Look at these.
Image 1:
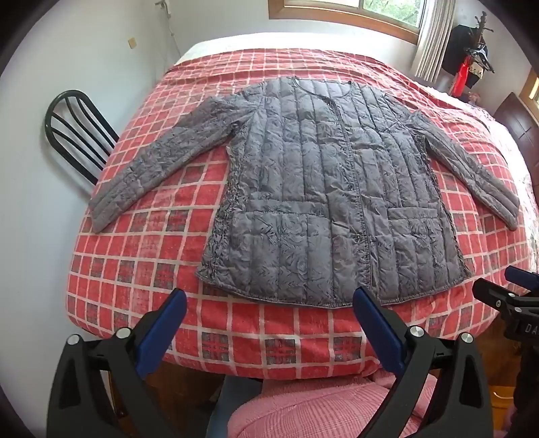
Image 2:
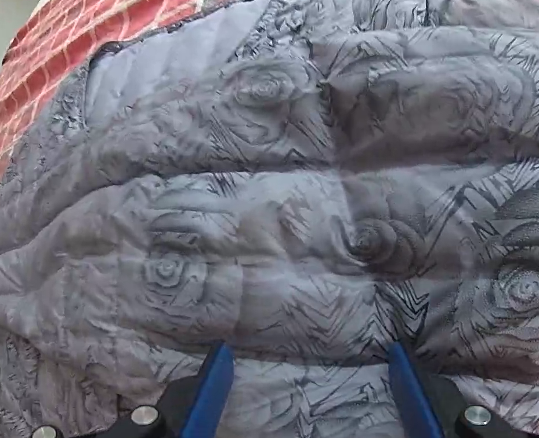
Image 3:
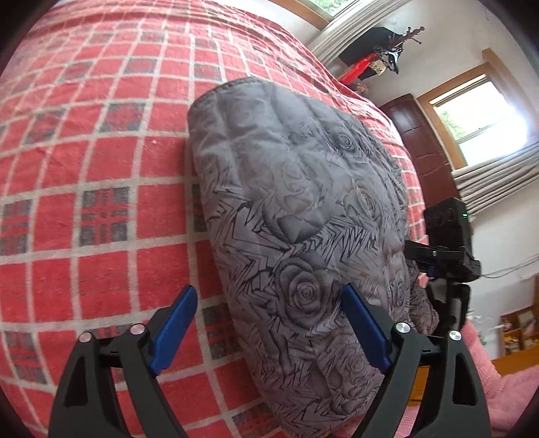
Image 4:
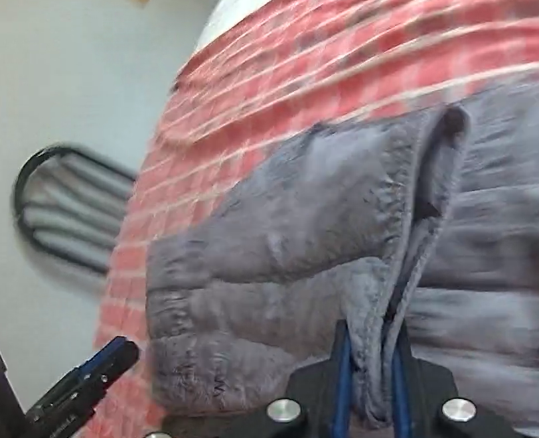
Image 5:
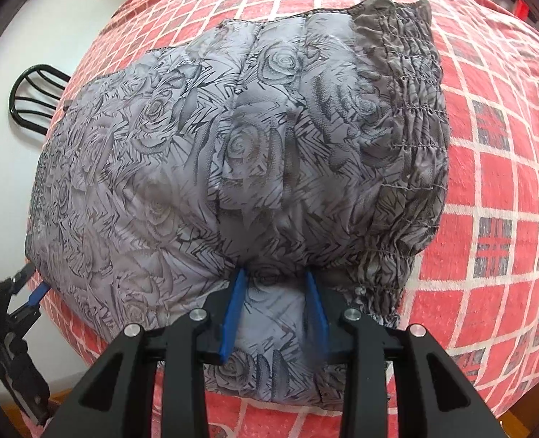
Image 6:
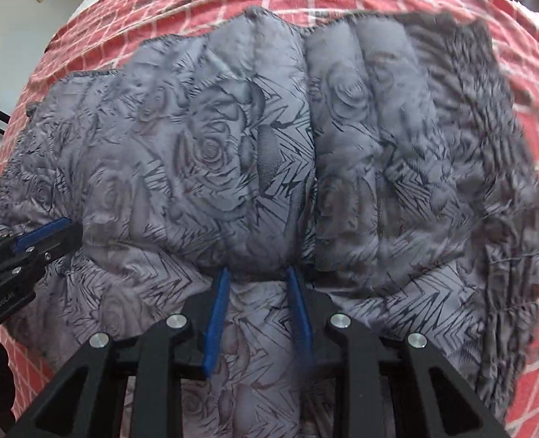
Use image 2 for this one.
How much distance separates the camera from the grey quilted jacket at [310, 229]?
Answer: 0.125 m
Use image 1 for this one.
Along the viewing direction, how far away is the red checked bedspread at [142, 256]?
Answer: 0.320 m
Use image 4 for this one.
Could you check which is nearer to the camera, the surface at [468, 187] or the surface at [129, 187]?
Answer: the surface at [468, 187]
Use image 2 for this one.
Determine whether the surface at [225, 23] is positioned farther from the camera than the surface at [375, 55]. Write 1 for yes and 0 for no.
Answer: 1
